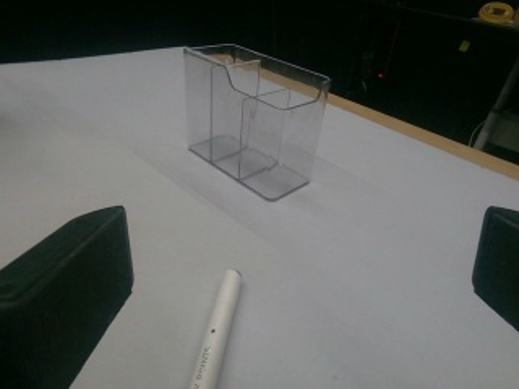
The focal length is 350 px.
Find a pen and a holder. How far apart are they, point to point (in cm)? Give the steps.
Pen: at (214, 334), depth ≈ 18.5 cm
Holder: at (255, 120), depth ≈ 28.4 cm
Difference in the image plane ≈ 13.4 cm
Depth difference = 28.4 - 18.5 = 9.9 cm
Distance = √(difference in the image plane² + depth difference²) = √(13.4² + 9.9²) = 16.7 cm
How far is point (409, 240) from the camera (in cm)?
28.9
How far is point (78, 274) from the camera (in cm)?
6.6
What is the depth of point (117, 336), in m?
0.190
